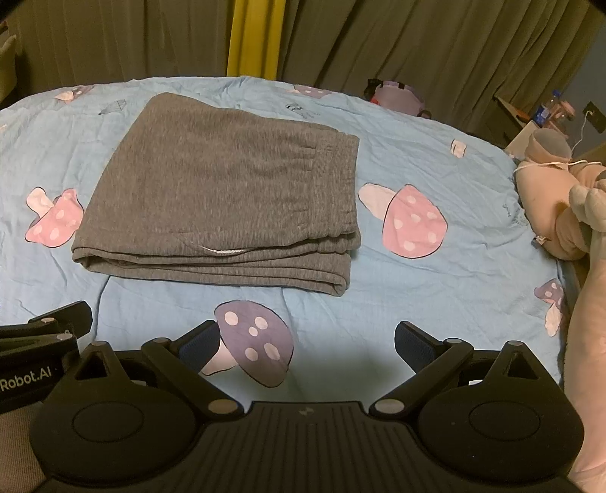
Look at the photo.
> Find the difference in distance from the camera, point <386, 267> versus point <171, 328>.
Around 9.2 cm
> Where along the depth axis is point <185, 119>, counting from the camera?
Around 32.9 cm
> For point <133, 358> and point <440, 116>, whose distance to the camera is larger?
Point <440, 116>
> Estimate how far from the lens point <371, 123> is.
Around 52.5 cm
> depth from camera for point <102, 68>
Around 93.0 cm
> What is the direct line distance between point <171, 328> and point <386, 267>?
Around 27.0 cm
